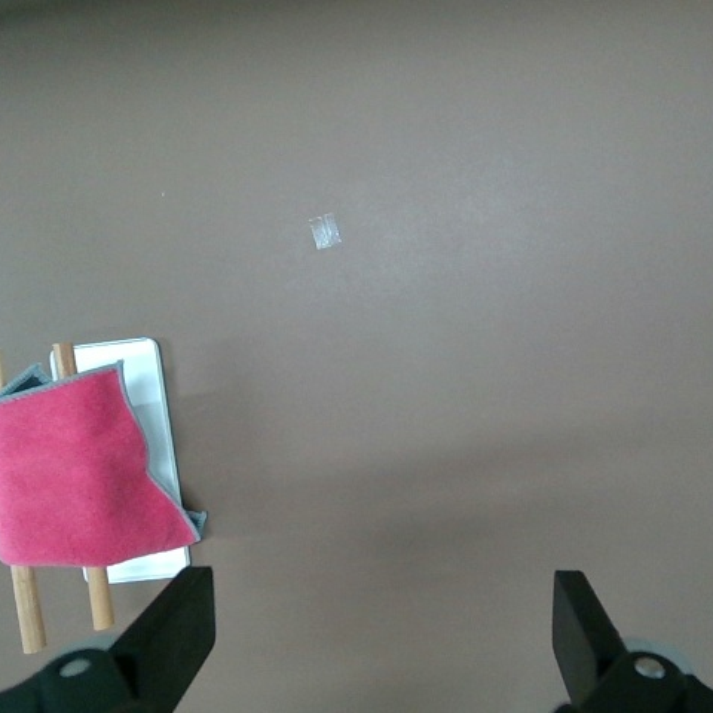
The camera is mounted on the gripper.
Before grasping the cloth at (72, 496), does the gripper need to go left? yes
How far in front of the end effector tip, along its axis, is the cloth at (72, 496)? approx. 29.4 cm
